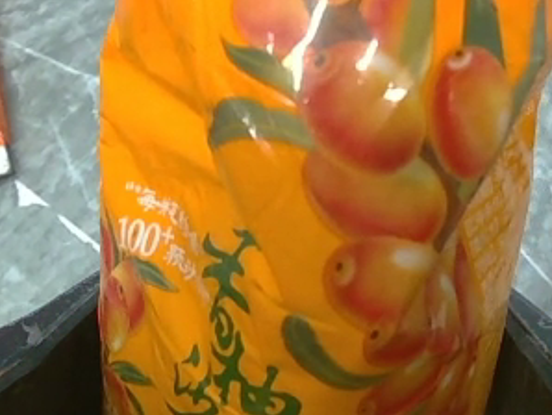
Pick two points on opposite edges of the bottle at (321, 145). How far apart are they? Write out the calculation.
Physical span: about 5.7 cm
Endpoints: (102, 97), (528, 192)
Span in pixels = sqrt((528 - 102)^2 + (192 - 97)^2) = 436 px
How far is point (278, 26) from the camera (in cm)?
7.7
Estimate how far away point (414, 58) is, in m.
0.077
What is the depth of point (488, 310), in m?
0.101
